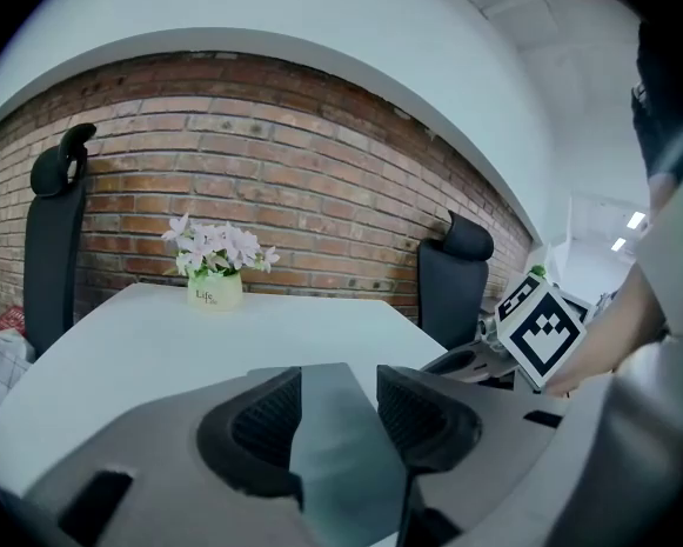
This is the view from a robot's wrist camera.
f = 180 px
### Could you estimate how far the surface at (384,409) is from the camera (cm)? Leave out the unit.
8.3

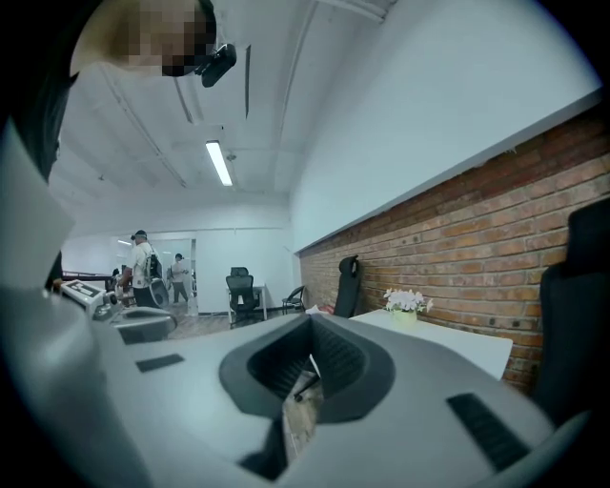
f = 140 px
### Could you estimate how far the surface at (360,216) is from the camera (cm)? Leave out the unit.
100.7

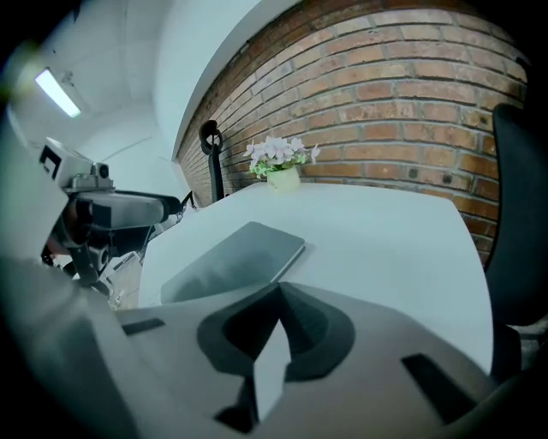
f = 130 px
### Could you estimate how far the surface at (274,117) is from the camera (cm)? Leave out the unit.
47.5

